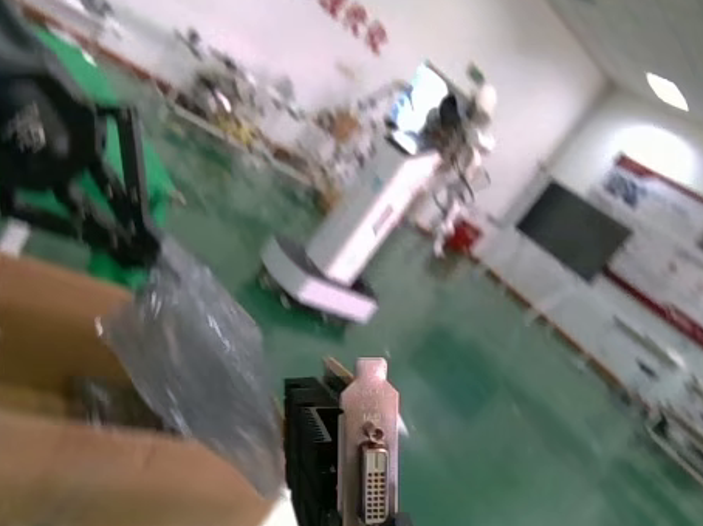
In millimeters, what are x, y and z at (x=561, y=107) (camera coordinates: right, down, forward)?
(2540, -1876, 7561)

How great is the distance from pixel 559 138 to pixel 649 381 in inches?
126.86

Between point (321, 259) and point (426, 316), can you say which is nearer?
point (321, 259)

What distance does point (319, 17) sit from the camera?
6.083m

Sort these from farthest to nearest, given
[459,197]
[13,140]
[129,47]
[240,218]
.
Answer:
[129,47]
[240,218]
[459,197]
[13,140]

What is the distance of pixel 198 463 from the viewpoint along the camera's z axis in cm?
53.8

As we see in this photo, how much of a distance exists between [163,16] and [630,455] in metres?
5.673

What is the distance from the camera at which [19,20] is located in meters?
0.358

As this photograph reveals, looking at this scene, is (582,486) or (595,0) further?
(595,0)

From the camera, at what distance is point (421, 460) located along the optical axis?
9.286 ft

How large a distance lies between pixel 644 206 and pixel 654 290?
985 millimetres

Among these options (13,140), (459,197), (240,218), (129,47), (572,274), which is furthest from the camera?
(572,274)

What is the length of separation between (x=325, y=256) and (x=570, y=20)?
17.216ft

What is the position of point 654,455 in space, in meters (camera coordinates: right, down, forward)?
(2.827, 1.803, 5.602)

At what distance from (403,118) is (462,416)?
158.03 inches

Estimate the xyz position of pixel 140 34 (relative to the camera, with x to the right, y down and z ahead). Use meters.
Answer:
(-1.913, -2.059, 5.555)

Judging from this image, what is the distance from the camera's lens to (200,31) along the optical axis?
5.728m

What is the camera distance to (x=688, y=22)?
18.326 feet

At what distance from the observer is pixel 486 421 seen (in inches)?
149.29

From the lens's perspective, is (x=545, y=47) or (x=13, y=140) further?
(x=545, y=47)

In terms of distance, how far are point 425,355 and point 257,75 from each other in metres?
3.443

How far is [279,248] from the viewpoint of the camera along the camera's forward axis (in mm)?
3376

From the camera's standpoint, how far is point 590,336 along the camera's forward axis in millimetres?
6711
